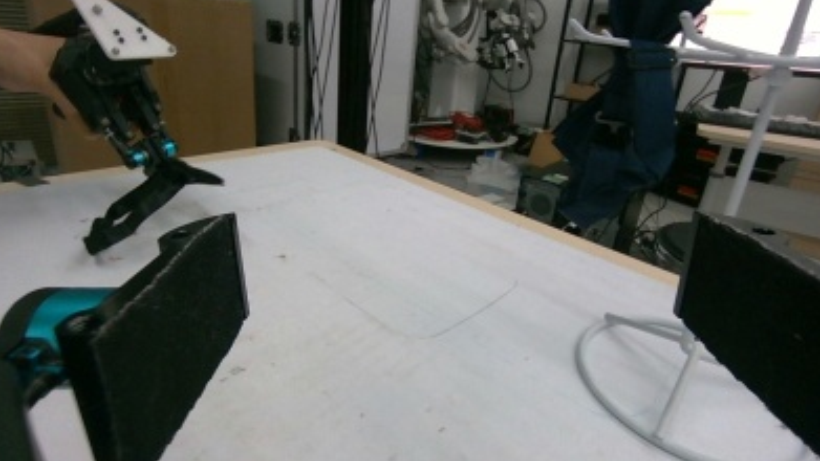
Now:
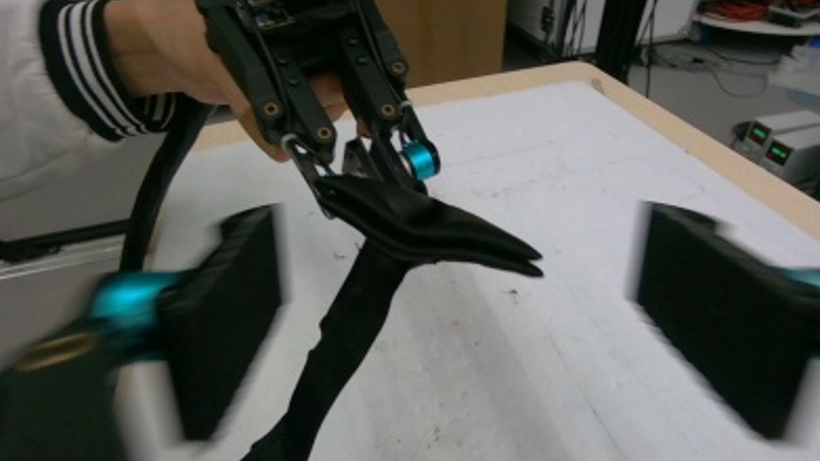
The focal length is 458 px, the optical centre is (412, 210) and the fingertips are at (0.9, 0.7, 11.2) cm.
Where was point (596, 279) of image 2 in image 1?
[343, 242]
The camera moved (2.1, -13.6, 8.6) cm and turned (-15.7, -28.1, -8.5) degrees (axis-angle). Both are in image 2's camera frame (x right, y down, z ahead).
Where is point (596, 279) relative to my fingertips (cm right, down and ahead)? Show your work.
Match in image 1: (343, 242)
Lens distortion: small
Without the rotation = (343, 242) rotated by (15.7, 28.1, 8.5) degrees = (582, 118)
Parallax in y = 118 - 279 = -161 px
Pixels from centre = 118 - 210 = -92 px
Depth = (focal length * move down - pixels from centre * move ahead) / parallax = (458 * (-13.6) - (-92) * 8.6) / (-161) = (-6228.8 - (-791.2)) / (-161) = -5437.6 / (-161) = 33.8 cm
Right of the camera = (x - centre x) * depth / focal length = (596 - 412) * 33.8 / 458 = 13.6 cm
Down from the camera = (y - centre y) * depth / focal length = (279 - 210) * 33.8 / 458 = 5.1 cm
Offset = (right, down, depth) - fingertips = (13.6, 5.1, 33.8) - (0.9, 0.7, 11.2) = (12.7, 4.4, 22.6) cm
Between the fingers? no
